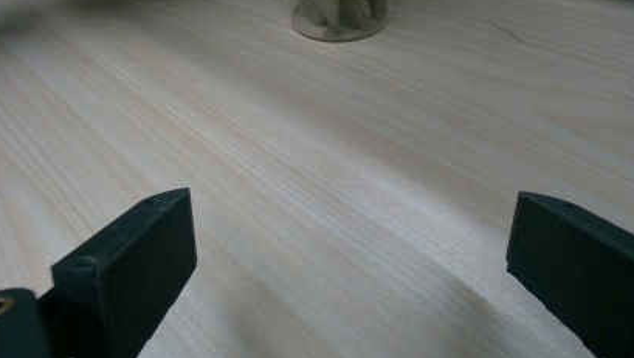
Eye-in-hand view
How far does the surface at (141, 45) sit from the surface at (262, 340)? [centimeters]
Around 19.0 cm, point to point.
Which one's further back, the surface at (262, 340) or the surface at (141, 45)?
Probably the surface at (141, 45).
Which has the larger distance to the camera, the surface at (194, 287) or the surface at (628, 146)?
The surface at (628, 146), it's more distant.
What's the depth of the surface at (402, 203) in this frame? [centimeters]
The camera is 12.7 cm from the surface at (402, 203).
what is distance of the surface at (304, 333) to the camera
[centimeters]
Roughly 10.3 cm from the viewpoint.
